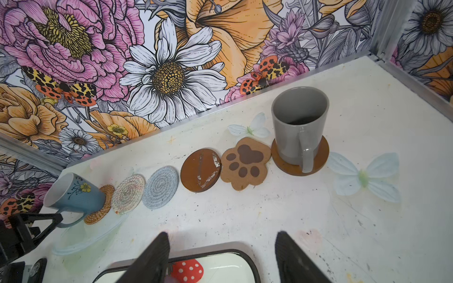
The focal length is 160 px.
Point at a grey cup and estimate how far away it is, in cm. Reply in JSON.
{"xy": [300, 127], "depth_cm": 22.7}
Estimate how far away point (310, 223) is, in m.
0.268
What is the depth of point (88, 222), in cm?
44.5
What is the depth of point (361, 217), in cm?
24.9
